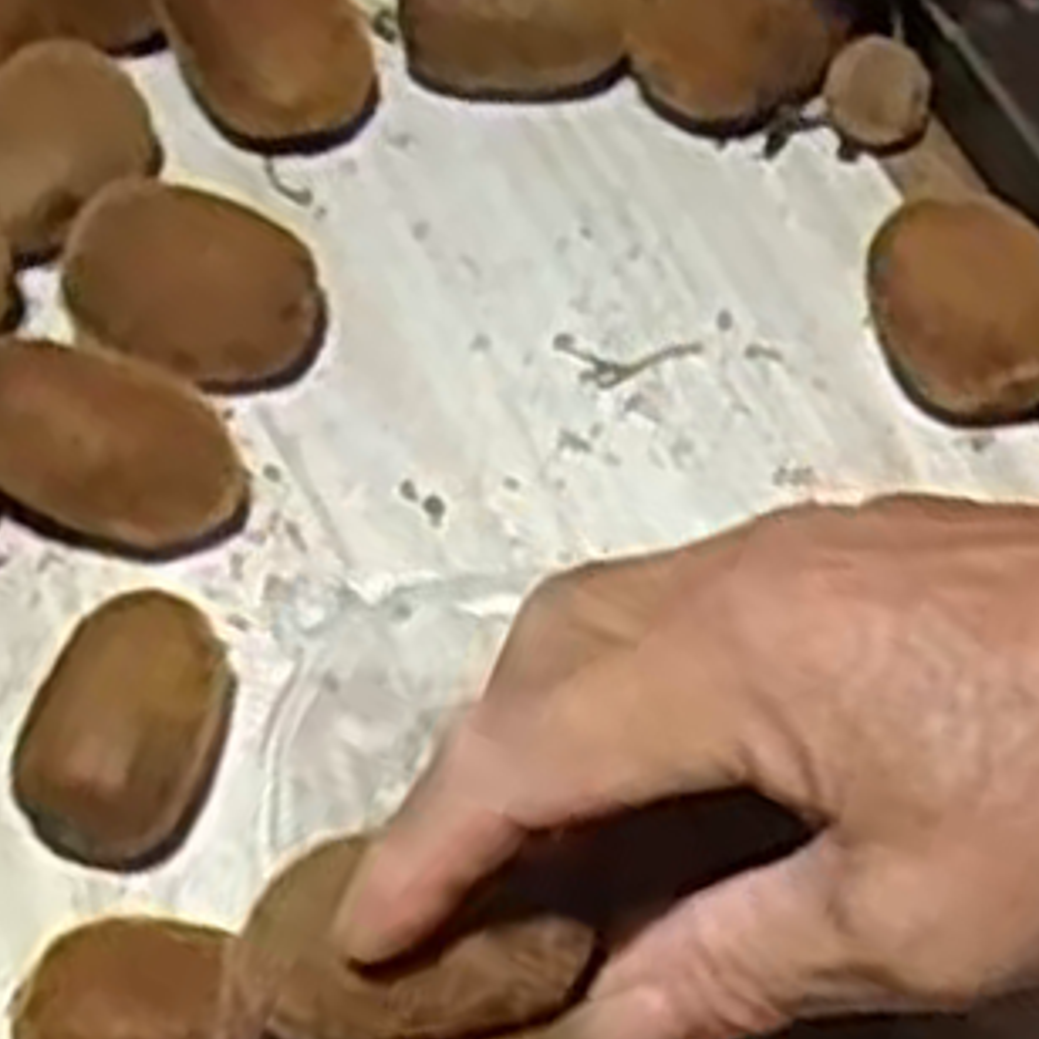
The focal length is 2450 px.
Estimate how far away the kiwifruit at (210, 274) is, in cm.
57.5
